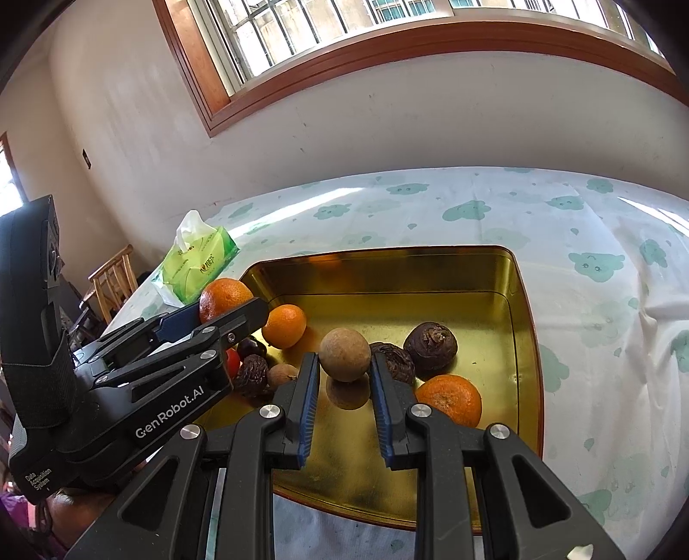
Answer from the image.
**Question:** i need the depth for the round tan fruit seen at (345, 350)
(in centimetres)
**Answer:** Roughly 11.0 centimetres.

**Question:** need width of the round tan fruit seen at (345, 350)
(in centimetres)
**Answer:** Roughly 2.3 centimetres.

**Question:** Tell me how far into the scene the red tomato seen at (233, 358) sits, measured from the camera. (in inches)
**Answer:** Roughly 7.8 inches.

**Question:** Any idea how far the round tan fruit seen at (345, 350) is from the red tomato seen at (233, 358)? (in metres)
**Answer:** Roughly 0.130 metres.

